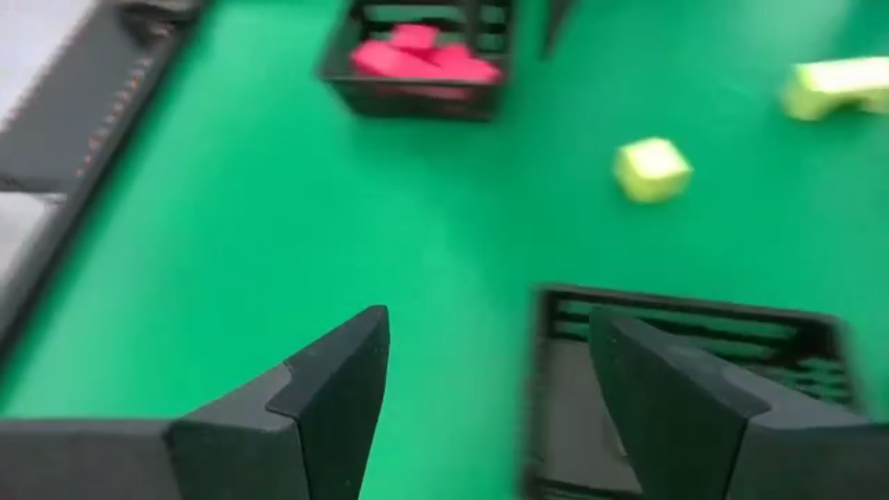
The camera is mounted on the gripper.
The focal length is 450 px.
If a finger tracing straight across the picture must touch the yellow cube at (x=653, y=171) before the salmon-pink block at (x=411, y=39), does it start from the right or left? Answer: right
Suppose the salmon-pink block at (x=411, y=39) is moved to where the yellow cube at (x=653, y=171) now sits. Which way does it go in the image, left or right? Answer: right
